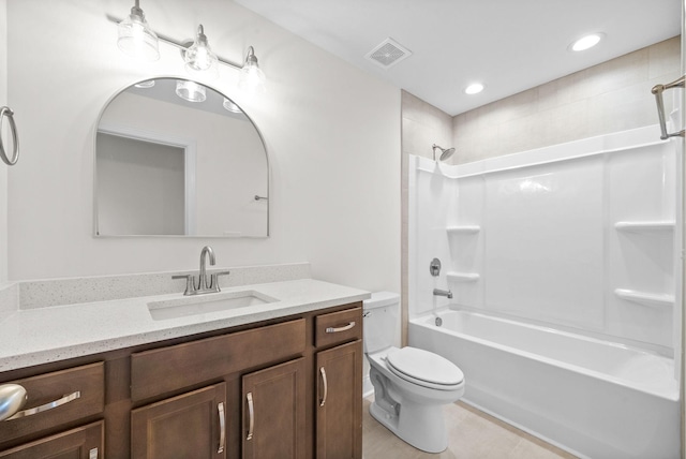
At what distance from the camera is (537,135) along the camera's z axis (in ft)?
8.23

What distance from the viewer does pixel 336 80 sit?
6.79 ft

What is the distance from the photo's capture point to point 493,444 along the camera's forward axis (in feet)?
5.50

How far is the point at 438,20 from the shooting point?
174 cm

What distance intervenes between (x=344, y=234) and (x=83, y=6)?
170cm

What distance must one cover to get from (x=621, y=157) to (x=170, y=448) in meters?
2.99

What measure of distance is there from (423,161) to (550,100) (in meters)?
1.11

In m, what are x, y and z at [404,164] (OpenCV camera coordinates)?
(0.54, -0.57, 2.53)

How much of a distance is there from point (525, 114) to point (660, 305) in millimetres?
1722

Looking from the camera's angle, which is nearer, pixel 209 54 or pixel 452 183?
pixel 209 54

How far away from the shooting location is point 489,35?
6.14 feet

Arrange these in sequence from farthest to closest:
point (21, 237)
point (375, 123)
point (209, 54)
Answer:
point (375, 123)
point (209, 54)
point (21, 237)

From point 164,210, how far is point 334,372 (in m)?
1.10

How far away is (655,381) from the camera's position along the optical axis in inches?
68.6

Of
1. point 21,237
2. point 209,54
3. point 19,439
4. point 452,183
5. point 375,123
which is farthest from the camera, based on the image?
point 452,183

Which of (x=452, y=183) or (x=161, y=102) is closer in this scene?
(x=161, y=102)

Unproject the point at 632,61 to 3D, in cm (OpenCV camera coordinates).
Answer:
(203, -117, 203)

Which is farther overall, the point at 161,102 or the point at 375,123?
the point at 375,123

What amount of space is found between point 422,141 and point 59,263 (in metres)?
2.64

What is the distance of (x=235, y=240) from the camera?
159cm

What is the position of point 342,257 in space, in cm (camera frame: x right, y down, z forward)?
(0, 20, 207)

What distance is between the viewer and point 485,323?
105 inches

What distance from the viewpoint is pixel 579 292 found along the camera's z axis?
221 cm
